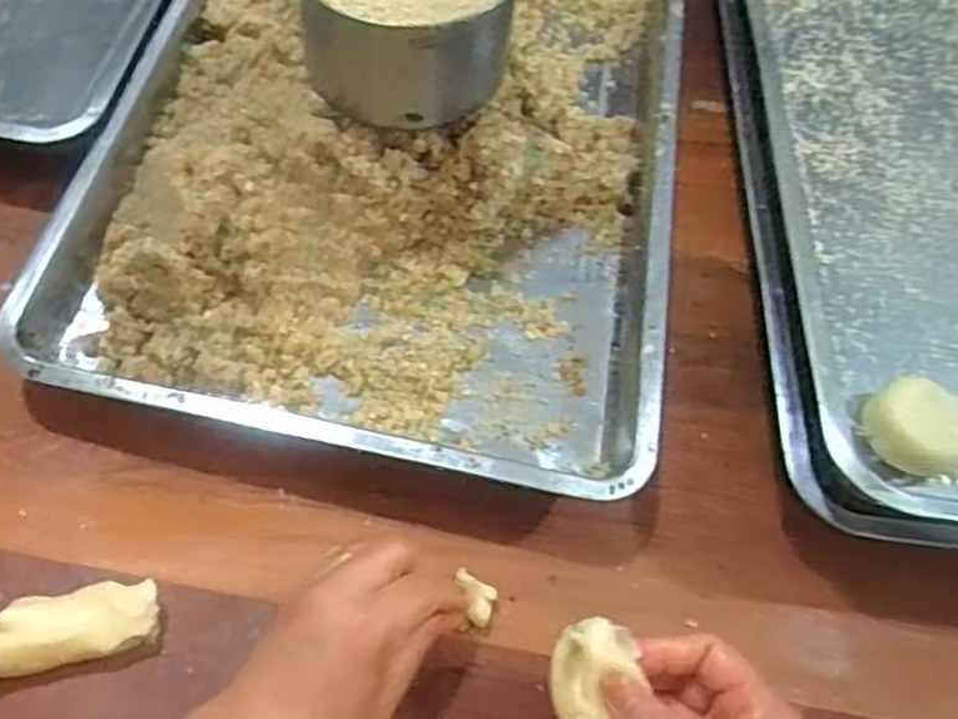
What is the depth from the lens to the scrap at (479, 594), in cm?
43.5
